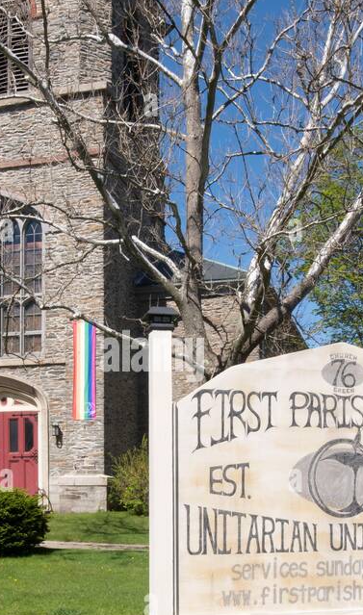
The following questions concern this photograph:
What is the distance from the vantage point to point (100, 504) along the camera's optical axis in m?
25.3

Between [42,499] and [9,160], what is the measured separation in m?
11.0

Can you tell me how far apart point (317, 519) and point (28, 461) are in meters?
23.6

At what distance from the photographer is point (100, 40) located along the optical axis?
14714 millimetres

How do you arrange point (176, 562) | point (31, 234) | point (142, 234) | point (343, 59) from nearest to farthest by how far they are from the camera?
point (176, 562), point (343, 59), point (142, 234), point (31, 234)

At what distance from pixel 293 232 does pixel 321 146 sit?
147 centimetres

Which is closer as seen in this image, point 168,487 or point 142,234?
point 168,487

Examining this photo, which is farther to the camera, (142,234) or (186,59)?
(142,234)

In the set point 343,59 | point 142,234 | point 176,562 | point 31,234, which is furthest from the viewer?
point 31,234

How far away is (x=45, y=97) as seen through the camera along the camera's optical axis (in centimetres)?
1308

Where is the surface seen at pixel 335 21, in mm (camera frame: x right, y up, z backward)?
(2297, 4245, -13374)

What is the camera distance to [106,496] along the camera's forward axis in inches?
1002

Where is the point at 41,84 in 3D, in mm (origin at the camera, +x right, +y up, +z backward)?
(-2038, 3217, -12709)

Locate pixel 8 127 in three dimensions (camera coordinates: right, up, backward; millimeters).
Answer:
(-5660, 5807, -28283)

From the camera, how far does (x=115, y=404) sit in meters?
27.0

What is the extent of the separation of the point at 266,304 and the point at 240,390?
10790mm

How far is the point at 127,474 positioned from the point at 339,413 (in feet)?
68.5

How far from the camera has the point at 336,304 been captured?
23749 mm

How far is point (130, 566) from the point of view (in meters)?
15.6

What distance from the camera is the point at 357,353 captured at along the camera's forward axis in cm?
483

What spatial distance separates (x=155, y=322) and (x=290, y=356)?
29.9 inches

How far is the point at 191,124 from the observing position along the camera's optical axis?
44.4ft

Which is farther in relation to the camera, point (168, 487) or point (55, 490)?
point (55, 490)
